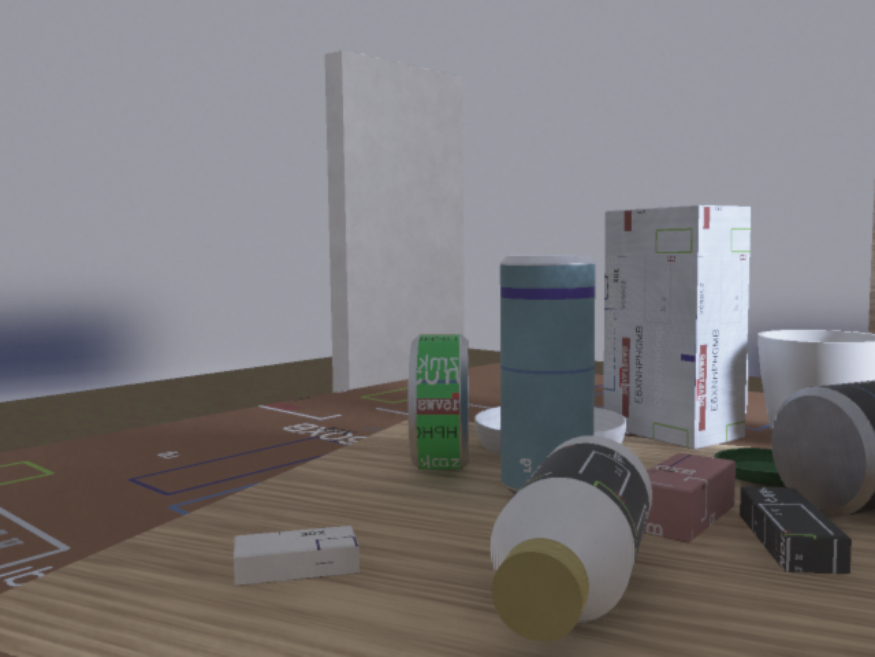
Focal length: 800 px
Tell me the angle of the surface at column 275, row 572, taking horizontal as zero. 90 deg.
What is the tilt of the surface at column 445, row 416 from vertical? 1 deg.
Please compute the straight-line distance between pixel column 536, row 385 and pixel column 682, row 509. 10.0 centimetres.
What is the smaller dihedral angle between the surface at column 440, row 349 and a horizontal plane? 32 deg.
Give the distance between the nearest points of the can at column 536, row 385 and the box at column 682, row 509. 4.0 centimetres.
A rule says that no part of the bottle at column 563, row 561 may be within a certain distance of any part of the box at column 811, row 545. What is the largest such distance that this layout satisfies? 5.3 centimetres.
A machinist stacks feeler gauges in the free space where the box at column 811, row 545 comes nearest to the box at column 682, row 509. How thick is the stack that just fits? 0.7 centimetres.
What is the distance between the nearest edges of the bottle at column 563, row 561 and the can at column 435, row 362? 9.3 centimetres.
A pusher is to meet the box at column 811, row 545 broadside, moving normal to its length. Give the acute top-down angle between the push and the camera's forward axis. 84 deg.
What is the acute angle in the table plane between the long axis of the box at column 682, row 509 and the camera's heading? 38 deg.
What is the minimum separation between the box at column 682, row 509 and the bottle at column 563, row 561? 2.0 centimetres.
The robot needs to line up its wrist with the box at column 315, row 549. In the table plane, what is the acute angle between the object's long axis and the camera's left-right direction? 13 deg.
